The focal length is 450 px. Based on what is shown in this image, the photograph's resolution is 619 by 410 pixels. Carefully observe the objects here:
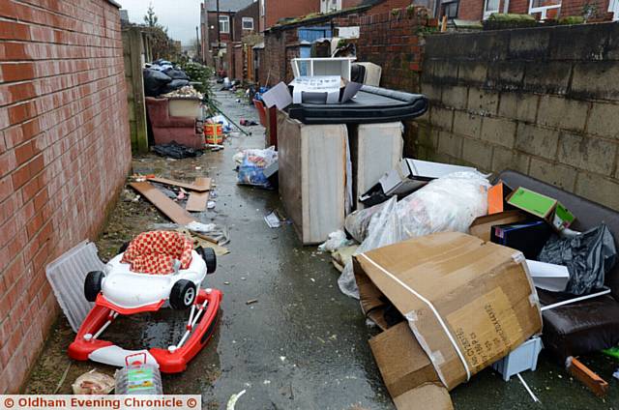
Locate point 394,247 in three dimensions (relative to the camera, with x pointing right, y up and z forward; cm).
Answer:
(56, -28, 301)

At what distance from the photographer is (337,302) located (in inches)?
134

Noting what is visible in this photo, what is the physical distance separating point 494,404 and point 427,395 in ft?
1.30

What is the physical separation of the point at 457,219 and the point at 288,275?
145 cm

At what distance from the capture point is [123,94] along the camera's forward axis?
248 inches

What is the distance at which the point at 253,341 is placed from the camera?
9.57 ft

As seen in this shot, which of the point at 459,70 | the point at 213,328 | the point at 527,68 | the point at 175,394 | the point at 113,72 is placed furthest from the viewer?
the point at 113,72

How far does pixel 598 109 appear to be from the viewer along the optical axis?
10.2 ft

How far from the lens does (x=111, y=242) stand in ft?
14.3

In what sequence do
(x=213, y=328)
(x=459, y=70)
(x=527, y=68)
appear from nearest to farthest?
(x=213, y=328) → (x=527, y=68) → (x=459, y=70)

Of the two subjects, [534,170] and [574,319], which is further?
[534,170]

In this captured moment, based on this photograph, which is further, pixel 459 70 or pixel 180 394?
pixel 459 70

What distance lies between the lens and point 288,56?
1301 cm

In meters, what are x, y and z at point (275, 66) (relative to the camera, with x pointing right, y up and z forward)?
(-1.17, 4.72, 15.41)

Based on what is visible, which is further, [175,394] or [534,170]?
[534,170]

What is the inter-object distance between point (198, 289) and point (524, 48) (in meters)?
3.19

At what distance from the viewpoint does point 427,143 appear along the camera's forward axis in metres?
5.32

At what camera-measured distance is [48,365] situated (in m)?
2.59

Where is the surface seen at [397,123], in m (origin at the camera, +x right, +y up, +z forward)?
(0.84, 0.79, 4.36)

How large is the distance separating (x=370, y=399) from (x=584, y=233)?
1.75m

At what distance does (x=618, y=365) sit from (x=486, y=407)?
0.95 m

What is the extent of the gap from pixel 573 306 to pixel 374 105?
2388 mm

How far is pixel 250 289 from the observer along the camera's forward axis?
11.8ft
